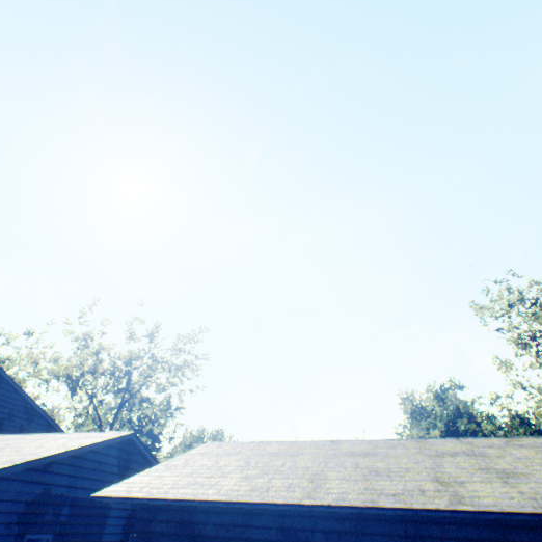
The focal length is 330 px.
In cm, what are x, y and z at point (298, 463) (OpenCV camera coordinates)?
(78, 588, 1068)

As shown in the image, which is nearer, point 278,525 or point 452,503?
point 452,503

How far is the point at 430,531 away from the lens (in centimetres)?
776

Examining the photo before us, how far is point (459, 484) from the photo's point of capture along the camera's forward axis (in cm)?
810

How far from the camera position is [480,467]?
9.23 metres

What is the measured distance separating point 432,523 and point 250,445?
24.7 feet

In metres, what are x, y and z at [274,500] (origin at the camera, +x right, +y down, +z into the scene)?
(0.03, 5.05, 7.70)

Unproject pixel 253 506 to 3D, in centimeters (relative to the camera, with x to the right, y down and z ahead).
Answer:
(-43, 525, 782)

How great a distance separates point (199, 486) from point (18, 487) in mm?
5457

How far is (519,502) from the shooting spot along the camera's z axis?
22.9 feet

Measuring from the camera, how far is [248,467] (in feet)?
34.6

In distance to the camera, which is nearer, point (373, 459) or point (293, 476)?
point (293, 476)

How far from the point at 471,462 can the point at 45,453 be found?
1243cm

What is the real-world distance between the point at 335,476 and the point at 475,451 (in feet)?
15.8

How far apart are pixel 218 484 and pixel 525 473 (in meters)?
7.48

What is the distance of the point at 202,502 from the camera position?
8.13 metres

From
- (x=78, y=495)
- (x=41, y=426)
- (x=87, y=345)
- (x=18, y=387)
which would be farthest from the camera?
(x=87, y=345)

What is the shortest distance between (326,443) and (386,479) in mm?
4784

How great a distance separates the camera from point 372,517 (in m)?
8.15

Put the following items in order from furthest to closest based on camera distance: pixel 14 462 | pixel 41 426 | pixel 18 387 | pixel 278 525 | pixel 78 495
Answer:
pixel 41 426
pixel 18 387
pixel 78 495
pixel 14 462
pixel 278 525

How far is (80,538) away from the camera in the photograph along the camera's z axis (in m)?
11.4

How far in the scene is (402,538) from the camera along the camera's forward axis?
25.6 ft
